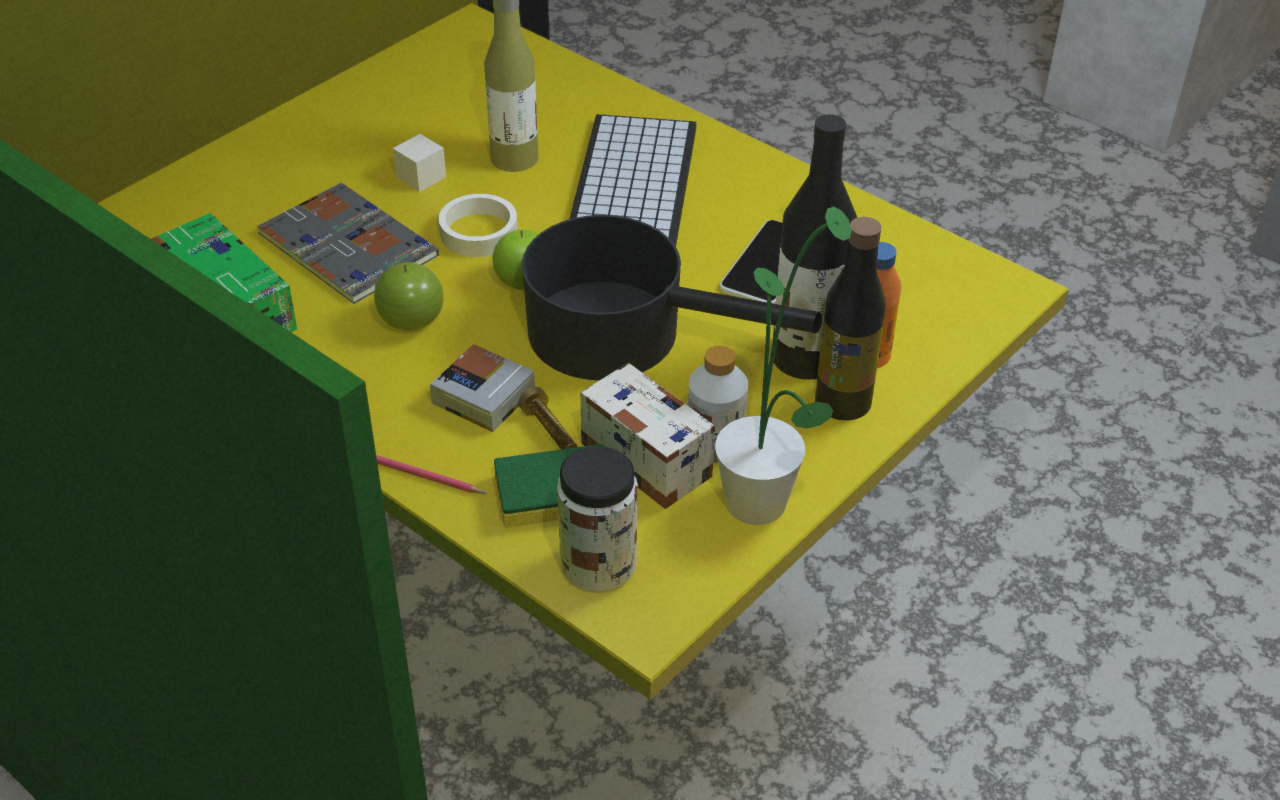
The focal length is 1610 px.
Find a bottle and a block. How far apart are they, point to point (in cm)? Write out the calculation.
Bottle: pixel (853, 327), depth ≈ 159.9 cm
Block: pixel (419, 162), depth ≈ 194.7 cm
Gap in the image plane ≈ 52.3 cm
Depth gap = 194.7 − 159.9 = 34.8 cm
Distance = √(gap in the image plane² + depth gap²) = √(52.3² + 34.8²) = 62.8 cm
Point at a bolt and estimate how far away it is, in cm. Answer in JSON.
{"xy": [539, 408], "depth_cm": 166.6}
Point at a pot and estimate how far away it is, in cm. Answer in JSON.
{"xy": [614, 282], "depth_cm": 184.3}
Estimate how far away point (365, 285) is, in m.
1.82
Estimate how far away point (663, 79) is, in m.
3.43
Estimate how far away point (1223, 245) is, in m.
3.03
